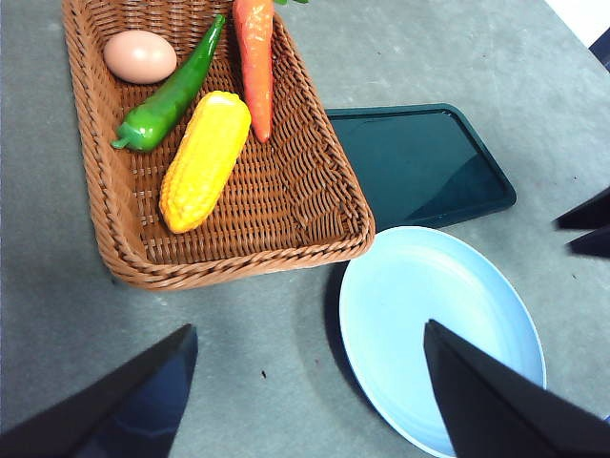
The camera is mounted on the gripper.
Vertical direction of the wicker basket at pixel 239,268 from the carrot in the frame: down
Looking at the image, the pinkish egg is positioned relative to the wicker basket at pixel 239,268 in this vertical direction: up.
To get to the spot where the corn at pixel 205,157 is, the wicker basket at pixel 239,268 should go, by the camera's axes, 3.3cm to the left, 7.9cm up and 4.5cm forward.
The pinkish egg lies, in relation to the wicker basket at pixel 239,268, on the left side of it in the image.
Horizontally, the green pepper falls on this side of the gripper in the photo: left
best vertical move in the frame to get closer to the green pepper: up
